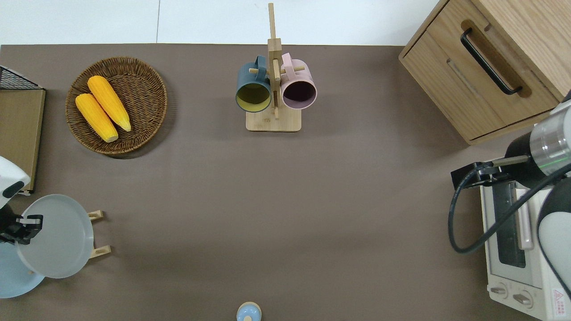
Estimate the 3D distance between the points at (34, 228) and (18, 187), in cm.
11.0
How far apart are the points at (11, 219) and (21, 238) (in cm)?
8.9
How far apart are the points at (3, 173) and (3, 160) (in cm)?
2.8
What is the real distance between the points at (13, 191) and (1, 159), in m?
0.06
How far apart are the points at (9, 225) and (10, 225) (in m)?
0.002
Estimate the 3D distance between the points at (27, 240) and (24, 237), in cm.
2.4
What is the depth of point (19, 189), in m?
0.49
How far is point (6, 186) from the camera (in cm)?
47.0
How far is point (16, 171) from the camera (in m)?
0.49
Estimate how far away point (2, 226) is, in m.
0.50
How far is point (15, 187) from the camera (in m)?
0.48
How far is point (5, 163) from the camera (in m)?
0.49
